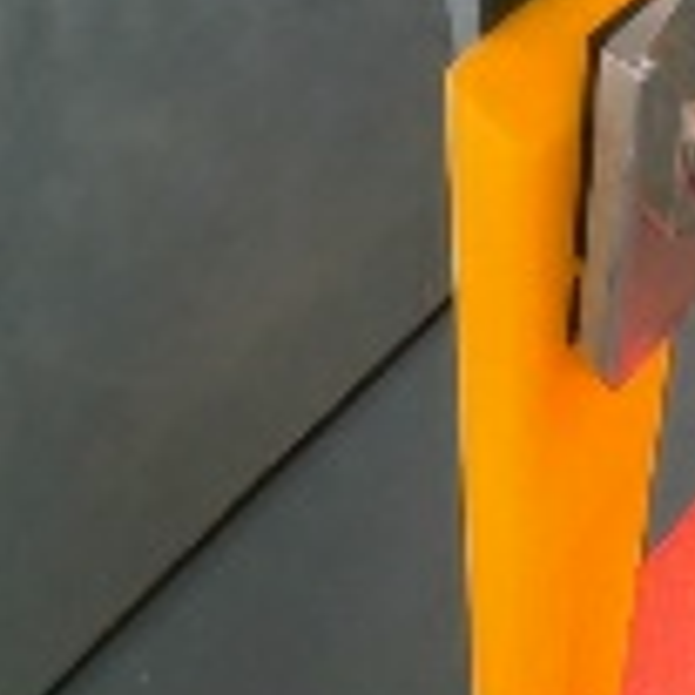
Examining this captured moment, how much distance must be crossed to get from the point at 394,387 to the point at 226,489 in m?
0.087

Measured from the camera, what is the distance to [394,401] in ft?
1.607

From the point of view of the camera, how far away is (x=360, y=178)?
1.605 ft

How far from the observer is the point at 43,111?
435mm

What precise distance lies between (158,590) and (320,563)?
6.8cm

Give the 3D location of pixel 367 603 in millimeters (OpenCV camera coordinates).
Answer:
(9, 80, 437)

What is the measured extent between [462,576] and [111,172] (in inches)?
7.35

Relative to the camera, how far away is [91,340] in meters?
0.437

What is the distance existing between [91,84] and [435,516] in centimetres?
19.0

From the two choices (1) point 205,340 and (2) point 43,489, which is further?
(1) point 205,340

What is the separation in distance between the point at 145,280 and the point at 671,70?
0.357 metres

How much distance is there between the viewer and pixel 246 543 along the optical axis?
1.509 ft

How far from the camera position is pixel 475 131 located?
0.125m

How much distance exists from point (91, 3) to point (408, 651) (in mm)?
230

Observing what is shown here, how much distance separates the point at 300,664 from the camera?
1.396 feet

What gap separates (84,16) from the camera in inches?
17.49

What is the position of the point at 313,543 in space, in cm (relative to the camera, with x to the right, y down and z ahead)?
(-1.3, 6.3, 45.5)

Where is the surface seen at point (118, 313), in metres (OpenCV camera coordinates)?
(-0.089, -0.009, 0.442)

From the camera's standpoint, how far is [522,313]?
135 millimetres
